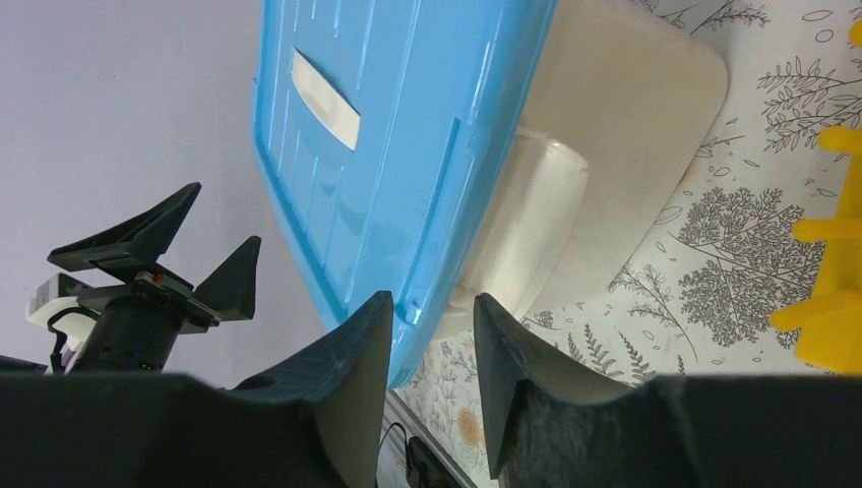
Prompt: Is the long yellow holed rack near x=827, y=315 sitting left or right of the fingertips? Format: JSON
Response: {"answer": "right"}

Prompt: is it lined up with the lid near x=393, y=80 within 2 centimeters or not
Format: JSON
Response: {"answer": false}

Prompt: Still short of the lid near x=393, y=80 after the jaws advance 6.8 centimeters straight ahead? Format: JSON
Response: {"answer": true}

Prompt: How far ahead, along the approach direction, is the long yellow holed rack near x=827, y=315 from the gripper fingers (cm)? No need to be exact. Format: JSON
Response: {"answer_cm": 1}

